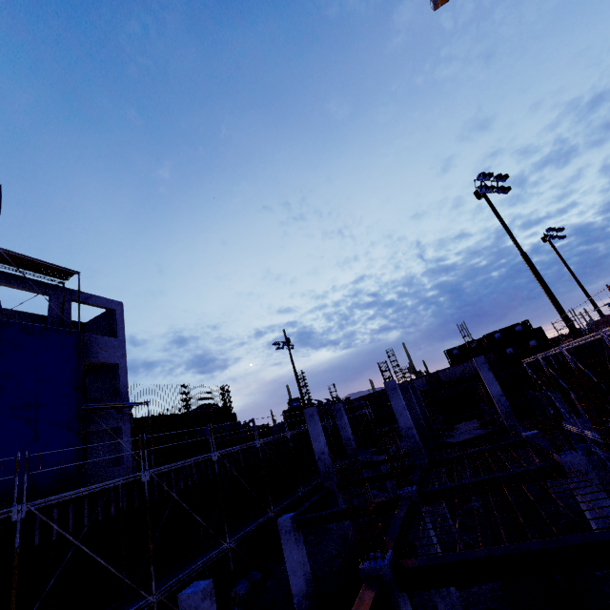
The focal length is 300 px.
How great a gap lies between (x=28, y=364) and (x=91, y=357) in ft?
14.8

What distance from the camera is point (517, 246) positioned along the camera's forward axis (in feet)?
63.4

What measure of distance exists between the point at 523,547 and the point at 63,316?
20644 millimetres

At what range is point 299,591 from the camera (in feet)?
36.6

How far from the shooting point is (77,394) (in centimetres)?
1555

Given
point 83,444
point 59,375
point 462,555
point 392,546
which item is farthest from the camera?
point 83,444

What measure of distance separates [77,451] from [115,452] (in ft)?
16.3

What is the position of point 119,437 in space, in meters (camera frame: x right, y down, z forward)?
(-11.28, 8.03, 18.56)

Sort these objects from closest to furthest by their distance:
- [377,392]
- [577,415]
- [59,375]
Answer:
1. [59,375]
2. [577,415]
3. [377,392]

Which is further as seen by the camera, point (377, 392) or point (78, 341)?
point (377, 392)

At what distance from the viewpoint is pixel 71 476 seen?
13961 mm

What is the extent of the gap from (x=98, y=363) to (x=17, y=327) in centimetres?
549

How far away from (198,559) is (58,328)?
13.2m

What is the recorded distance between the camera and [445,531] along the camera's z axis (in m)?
13.8

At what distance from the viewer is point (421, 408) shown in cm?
2431

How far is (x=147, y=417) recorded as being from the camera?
20.4 metres

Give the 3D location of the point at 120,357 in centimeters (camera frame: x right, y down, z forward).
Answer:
(-1237, 355, 2045)

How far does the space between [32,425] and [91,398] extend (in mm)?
4289

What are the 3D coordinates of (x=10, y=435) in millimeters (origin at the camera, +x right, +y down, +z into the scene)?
(-12247, 5419, 12703)

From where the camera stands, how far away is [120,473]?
1752 centimetres

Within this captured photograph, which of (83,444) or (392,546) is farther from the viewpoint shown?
(83,444)

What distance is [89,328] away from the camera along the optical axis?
2316cm

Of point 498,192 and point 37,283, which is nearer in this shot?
point 37,283
